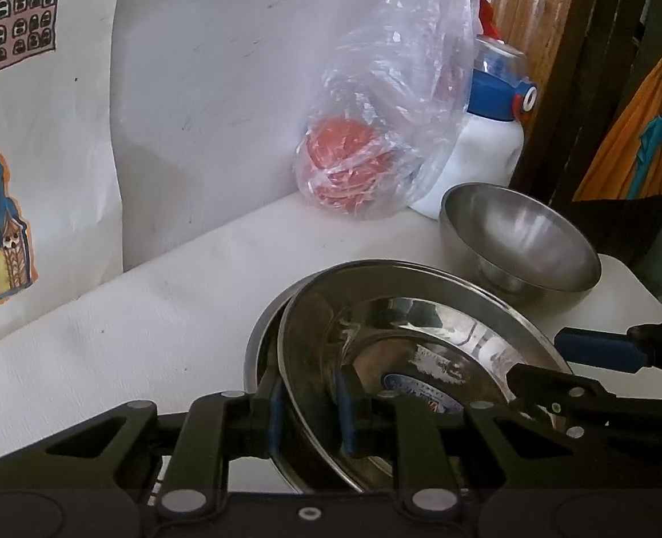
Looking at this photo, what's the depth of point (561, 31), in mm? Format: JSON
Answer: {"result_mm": 316}
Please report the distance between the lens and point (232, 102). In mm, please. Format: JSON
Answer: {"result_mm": 259}
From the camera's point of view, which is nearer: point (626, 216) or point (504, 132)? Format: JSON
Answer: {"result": "point (504, 132)"}
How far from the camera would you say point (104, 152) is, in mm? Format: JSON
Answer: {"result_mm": 202}
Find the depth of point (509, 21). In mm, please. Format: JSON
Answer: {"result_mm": 336}
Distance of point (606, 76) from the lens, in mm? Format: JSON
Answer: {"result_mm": 498}
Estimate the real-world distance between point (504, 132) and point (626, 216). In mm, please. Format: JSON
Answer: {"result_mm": 825}
